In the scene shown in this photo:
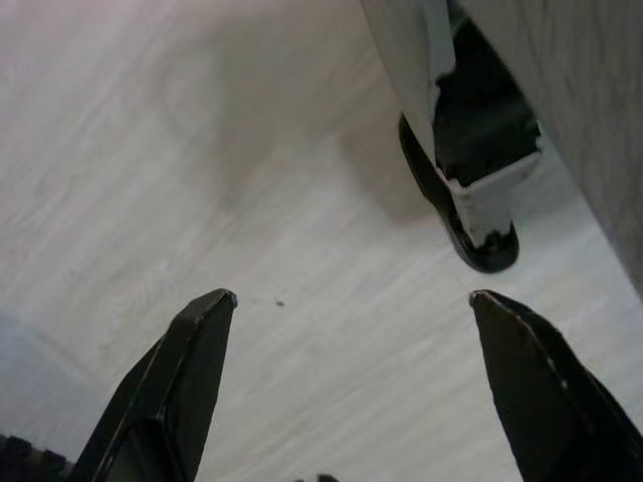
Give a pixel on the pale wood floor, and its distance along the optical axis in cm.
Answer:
(202,151), 49.1 cm

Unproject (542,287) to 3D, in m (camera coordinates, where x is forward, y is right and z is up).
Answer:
(0.503, 0.268, -0.059)

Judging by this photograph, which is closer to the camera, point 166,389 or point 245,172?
point 166,389

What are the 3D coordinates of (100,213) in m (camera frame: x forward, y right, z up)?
(0.526, -0.288, 0.034)

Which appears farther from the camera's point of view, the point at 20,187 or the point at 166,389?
the point at 20,187

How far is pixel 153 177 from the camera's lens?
0.507 metres

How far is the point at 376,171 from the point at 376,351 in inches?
9.62

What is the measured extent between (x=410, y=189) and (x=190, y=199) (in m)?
0.271

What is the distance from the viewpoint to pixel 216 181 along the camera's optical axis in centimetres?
50.4

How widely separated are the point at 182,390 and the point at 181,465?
0.51 inches

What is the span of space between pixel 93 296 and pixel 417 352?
0.450 metres

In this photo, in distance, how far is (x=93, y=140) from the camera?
1.624ft

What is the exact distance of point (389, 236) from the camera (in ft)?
1.655

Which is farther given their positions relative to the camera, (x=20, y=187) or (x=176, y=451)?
(x=20, y=187)

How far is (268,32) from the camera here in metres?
0.439

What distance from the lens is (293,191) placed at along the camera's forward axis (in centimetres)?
50.2

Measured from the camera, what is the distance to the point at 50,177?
1.691 ft

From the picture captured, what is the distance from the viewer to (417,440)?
0.587 meters
